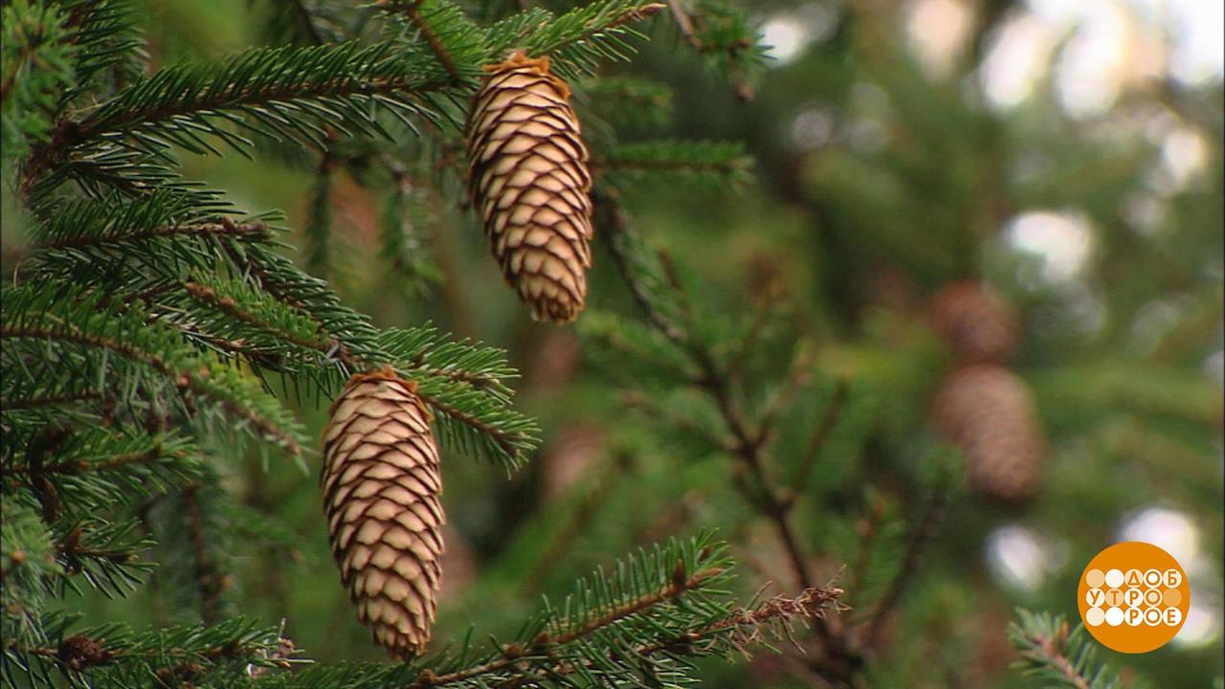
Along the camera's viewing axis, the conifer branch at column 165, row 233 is 671mm out.
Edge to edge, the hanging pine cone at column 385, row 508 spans 41mm.
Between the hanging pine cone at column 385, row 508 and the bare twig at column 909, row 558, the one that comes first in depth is the hanging pine cone.
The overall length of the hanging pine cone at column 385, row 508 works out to 105mm.
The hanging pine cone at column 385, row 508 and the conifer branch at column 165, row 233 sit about 130mm from each other.
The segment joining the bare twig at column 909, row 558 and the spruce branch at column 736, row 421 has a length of 117mm.
